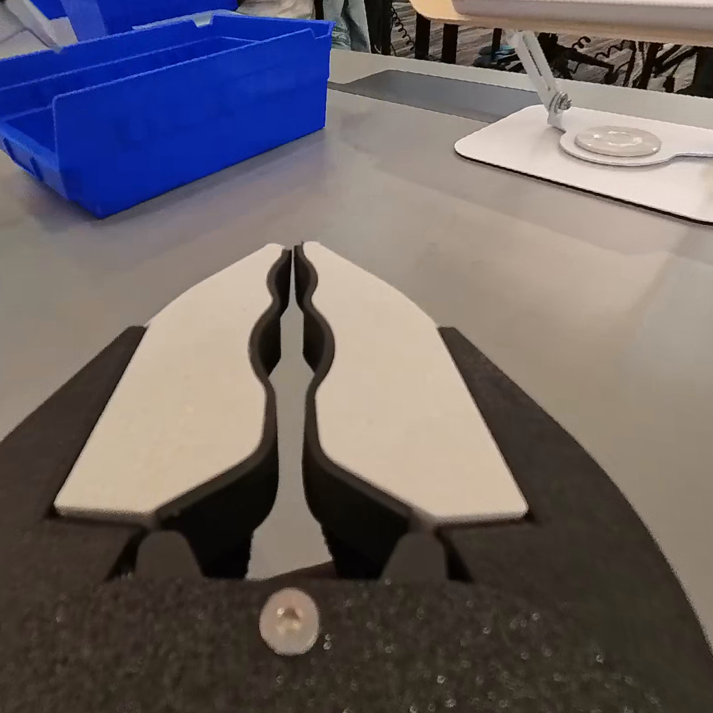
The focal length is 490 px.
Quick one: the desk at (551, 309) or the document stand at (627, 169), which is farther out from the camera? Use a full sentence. Measured from the camera, the farther of the document stand at (627, 169) and the desk at (551, 309) is the document stand.
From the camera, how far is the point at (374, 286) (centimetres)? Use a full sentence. From the lens, the point at (374, 286) is about 10.7 centimeters away.
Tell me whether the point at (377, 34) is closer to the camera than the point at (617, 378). Nope.
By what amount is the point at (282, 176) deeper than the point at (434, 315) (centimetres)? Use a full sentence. The distance from the camera to the point at (282, 176) exceeds that to the point at (434, 315) by 13.8 centimeters.
